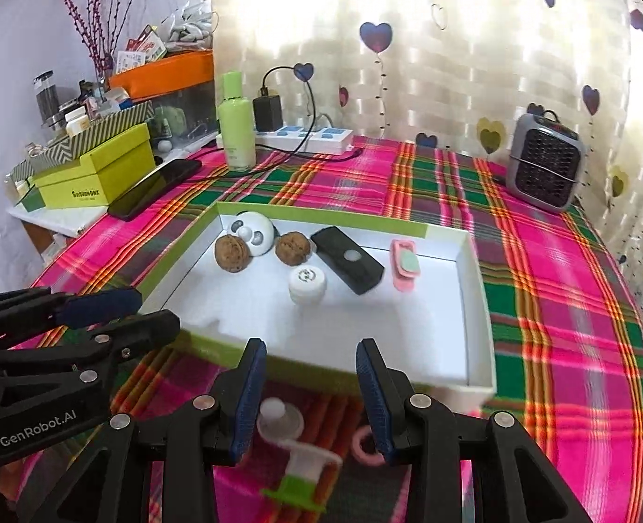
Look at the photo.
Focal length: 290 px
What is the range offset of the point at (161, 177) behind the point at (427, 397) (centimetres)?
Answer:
The point at (161, 177) is 31.2 cm farther back.
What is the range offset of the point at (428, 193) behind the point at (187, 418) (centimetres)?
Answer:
The point at (428, 193) is 28.0 cm farther back.
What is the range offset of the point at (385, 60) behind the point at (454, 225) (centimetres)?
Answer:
The point at (385, 60) is 13.8 cm farther back.
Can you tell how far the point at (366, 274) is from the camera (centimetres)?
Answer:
Estimated at 20.7 cm.
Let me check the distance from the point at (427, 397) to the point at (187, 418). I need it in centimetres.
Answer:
My estimate is 7.1 cm.
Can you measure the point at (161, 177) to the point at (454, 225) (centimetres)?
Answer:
approx 41.8 cm
